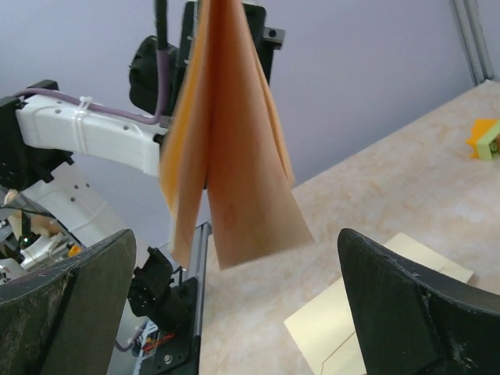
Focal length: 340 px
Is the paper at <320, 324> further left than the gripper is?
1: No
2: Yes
1
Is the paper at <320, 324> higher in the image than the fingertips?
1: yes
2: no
2
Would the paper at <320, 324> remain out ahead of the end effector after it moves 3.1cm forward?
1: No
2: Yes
2
